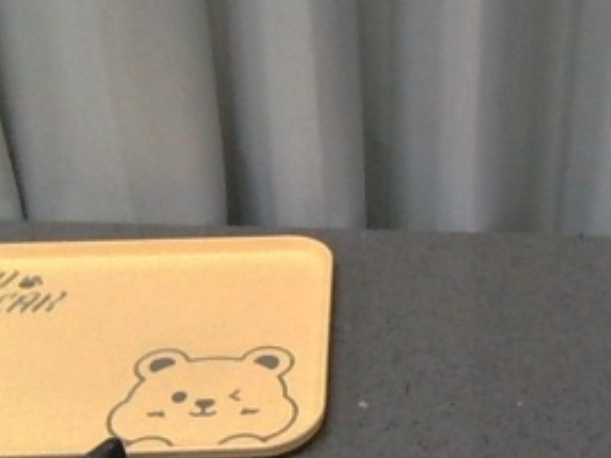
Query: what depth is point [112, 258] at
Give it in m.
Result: 0.706 m
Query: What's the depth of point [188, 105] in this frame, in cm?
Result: 69.9 cm
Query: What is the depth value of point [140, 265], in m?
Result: 0.693 m
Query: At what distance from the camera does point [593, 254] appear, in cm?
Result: 67.7 cm
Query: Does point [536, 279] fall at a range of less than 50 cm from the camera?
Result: no
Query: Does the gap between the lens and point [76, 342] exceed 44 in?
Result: no
